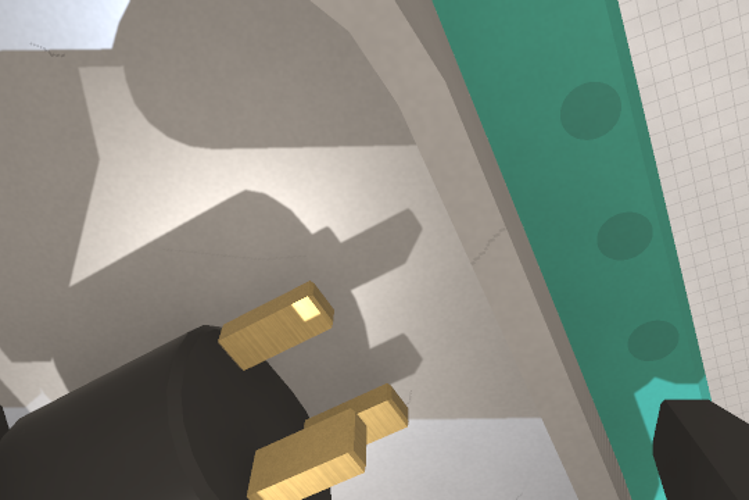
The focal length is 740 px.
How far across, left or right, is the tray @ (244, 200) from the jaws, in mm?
Left by 12 millimetres
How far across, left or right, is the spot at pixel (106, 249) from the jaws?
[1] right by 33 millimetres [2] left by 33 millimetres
2
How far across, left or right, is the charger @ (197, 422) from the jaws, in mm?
Left by 16 millimetres
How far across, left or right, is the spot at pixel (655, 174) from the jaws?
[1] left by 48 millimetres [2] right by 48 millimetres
2
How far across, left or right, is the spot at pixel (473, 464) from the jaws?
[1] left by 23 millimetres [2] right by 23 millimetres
2
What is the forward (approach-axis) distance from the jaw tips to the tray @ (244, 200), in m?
0.011 metres
